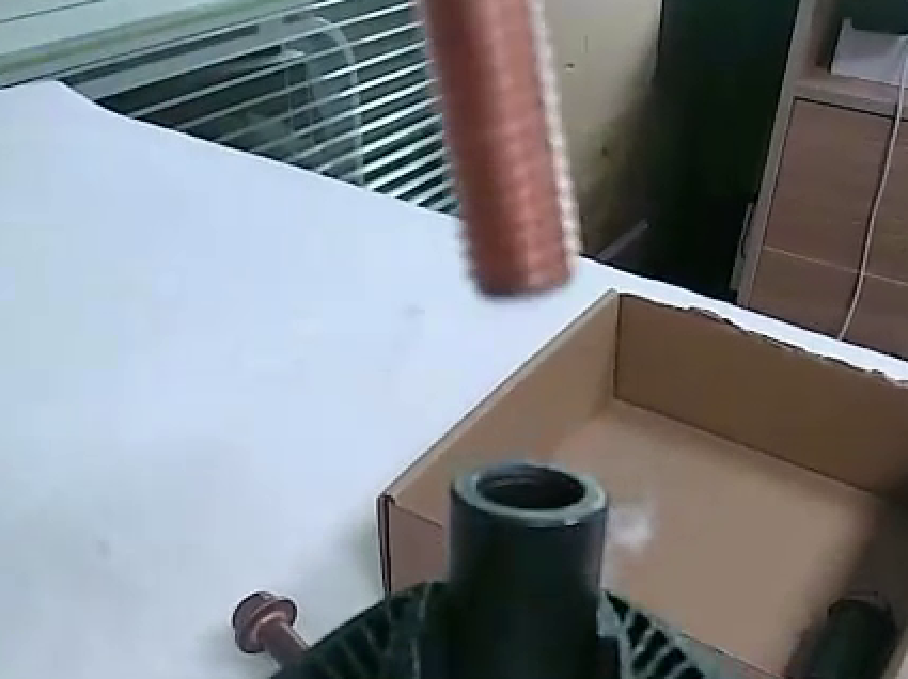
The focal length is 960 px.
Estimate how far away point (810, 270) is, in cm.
111.2
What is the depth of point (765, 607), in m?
0.32
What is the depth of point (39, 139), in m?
0.58
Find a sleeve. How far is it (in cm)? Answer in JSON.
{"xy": [522, 609], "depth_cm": 11.9}
